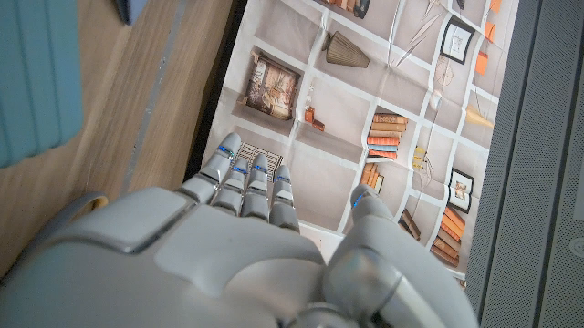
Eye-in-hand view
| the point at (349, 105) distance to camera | 552mm |
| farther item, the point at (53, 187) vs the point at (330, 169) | the point at (330, 169) |
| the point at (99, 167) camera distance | 198mm |
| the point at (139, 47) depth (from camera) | 205mm |
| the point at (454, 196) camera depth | 619mm |
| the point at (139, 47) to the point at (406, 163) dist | 630mm |
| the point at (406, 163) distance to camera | 584mm |
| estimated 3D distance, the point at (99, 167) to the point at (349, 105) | 523mm |
